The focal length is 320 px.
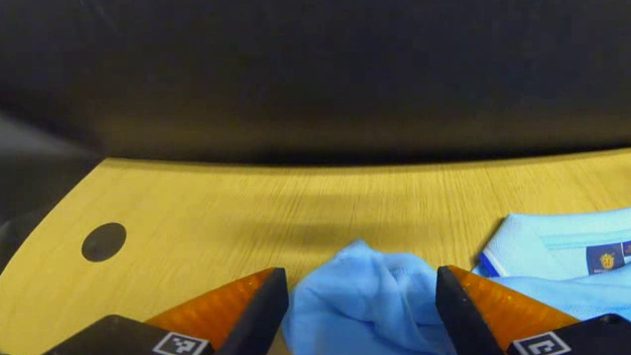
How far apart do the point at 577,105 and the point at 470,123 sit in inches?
3.42

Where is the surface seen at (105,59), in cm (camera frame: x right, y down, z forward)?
(-17.3, -9.5, 19.7)

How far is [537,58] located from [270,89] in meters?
0.176

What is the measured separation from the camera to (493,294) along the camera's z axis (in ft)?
0.343

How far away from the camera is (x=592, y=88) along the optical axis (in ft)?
0.491

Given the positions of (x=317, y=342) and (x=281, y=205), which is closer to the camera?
(x=317, y=342)

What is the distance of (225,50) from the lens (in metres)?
0.181

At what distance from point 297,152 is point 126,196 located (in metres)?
0.201

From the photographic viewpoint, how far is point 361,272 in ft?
0.566

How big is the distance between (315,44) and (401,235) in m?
0.153

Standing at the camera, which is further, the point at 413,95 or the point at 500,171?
the point at 500,171

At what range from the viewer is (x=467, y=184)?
0.230 m

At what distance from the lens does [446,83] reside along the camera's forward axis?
17.7cm

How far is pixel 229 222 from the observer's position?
0.830 ft

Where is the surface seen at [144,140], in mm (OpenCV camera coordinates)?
(-177, -35, 291)

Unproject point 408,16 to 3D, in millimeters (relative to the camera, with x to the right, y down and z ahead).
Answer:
(47, -96, 142)

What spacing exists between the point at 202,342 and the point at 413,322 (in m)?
0.106

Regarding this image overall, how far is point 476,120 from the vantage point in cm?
19.9

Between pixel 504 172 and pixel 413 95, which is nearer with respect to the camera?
pixel 413 95

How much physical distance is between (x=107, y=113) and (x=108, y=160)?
0.135m

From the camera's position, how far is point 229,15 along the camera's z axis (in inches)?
6.18
